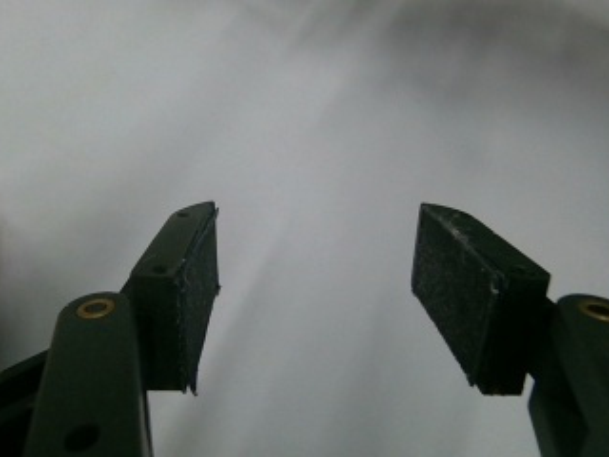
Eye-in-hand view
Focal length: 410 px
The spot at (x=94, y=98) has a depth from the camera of 19.0 centimetres.
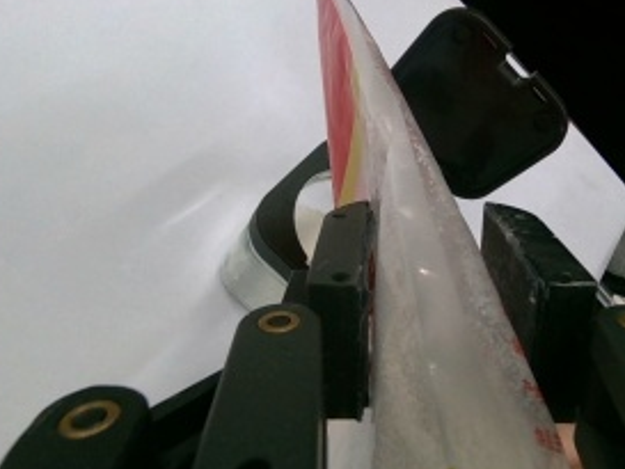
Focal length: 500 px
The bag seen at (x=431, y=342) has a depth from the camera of 7.6 centimetres.
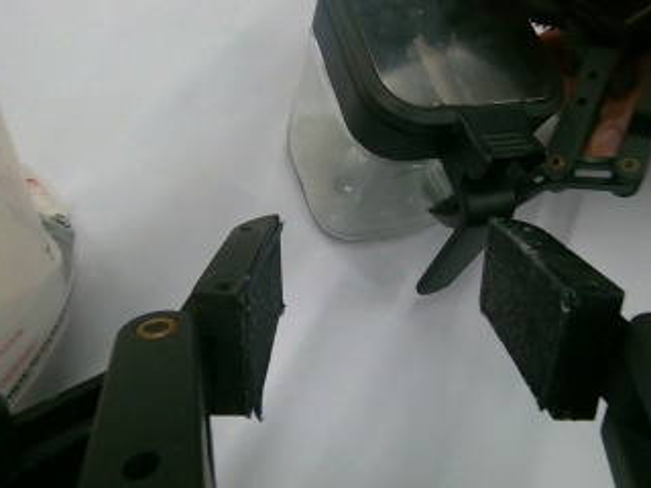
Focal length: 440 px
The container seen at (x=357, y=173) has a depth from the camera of 16.9 centimetres.
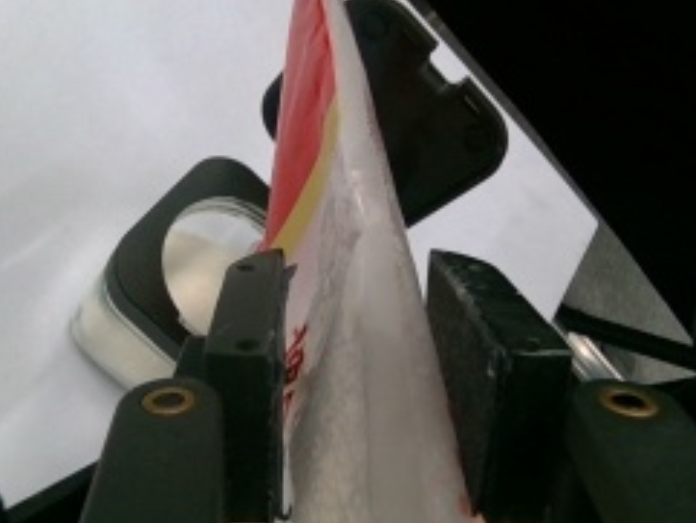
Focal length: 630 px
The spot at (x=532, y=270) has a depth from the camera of 43.4 centimetres.
